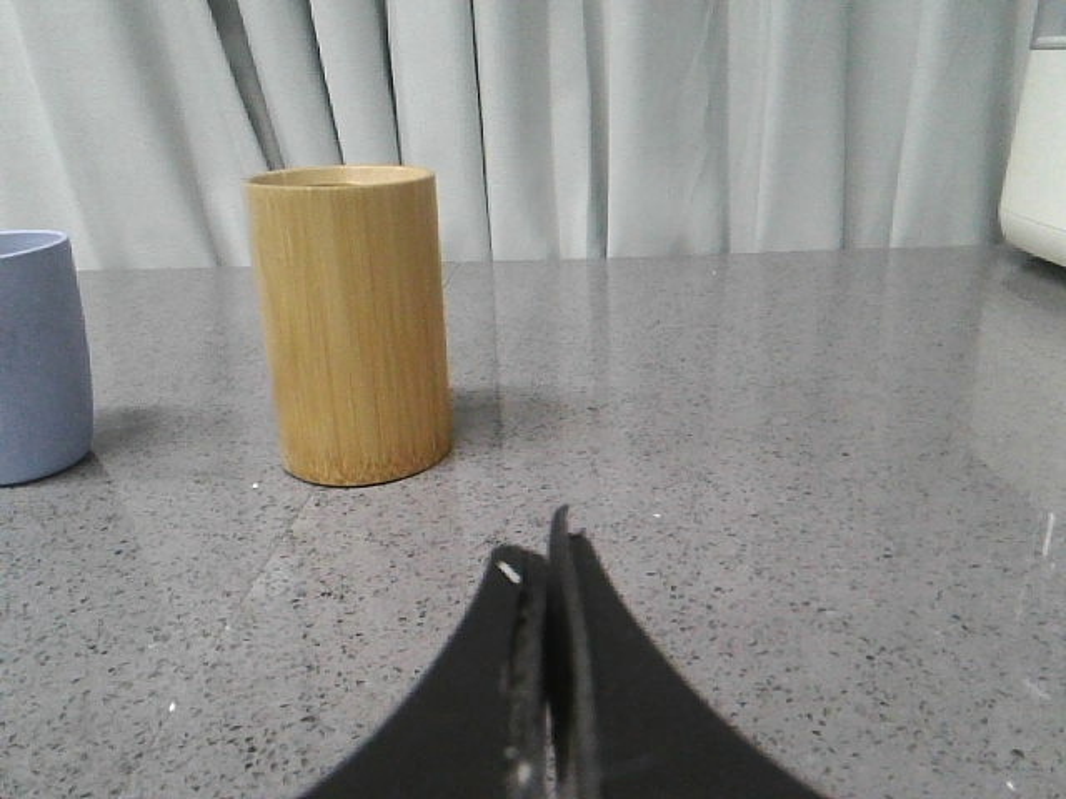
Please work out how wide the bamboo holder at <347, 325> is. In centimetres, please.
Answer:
7.7 centimetres
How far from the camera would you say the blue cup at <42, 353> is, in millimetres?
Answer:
364 millimetres
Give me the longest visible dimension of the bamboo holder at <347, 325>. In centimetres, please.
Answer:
15.0 centimetres
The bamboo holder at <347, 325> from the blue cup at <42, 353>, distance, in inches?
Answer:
5.6 inches
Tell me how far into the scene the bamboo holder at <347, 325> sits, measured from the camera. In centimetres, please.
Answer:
33.6 centimetres
